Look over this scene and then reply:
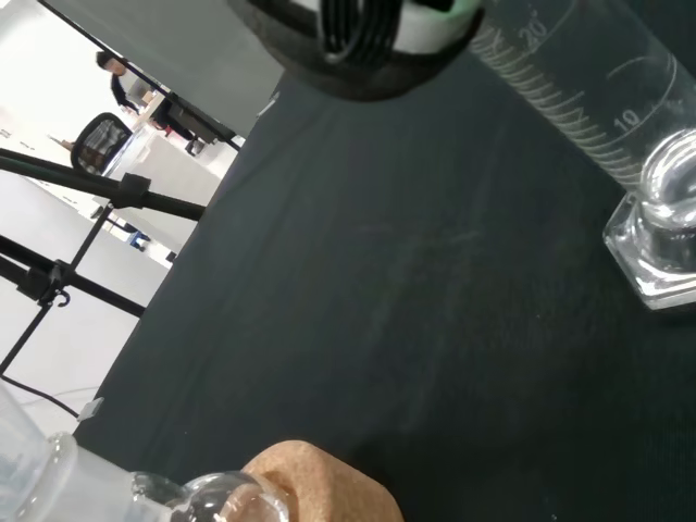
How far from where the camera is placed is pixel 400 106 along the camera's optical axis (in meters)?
0.413

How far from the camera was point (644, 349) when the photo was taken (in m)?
0.160

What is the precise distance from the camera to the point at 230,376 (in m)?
0.375

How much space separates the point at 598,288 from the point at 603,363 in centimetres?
2.5

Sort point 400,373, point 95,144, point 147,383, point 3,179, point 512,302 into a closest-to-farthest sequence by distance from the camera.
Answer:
point 512,302 < point 400,373 < point 147,383 < point 3,179 < point 95,144

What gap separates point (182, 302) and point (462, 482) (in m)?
0.428

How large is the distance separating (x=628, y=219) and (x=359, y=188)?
0.223 m

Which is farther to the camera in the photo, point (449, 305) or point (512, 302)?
point (449, 305)

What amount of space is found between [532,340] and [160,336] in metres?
0.432

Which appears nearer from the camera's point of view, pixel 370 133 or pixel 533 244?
pixel 533 244

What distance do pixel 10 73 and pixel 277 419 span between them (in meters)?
6.011

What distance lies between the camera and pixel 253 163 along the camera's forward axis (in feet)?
2.234

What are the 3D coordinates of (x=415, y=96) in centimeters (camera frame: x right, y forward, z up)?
(3.9, 40.0, 10.0)

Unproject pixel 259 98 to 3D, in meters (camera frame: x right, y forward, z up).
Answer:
(-0.281, 2.045, 0.504)

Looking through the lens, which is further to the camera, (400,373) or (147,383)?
(147,383)

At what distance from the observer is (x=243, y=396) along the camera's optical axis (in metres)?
0.342

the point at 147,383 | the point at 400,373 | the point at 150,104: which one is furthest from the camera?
the point at 150,104

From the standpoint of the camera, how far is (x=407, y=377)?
0.233 meters

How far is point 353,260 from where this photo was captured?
33.0cm

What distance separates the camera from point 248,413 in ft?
1.063

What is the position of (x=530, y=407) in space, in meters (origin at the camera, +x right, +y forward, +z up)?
(0.048, 0.179, -0.039)

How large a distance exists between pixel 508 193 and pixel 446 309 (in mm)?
52

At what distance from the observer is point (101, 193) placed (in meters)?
0.764
